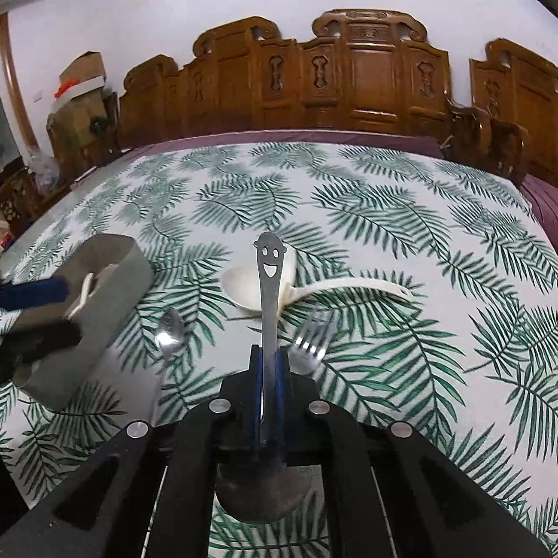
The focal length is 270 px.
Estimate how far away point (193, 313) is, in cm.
24.8
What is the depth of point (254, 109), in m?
1.119
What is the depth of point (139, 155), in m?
1.317
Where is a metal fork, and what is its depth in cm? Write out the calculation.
Pixel: (307, 351)
Edge pixels: (297, 332), (327, 348)
Apparent span = sqrt((327 - 297)^2 + (348 - 332)^2) = 34 px
Real span: about 2.8 cm
Distance = focal length * real span / apparent span = 270 * 2.8 / 34 = 22.2 cm
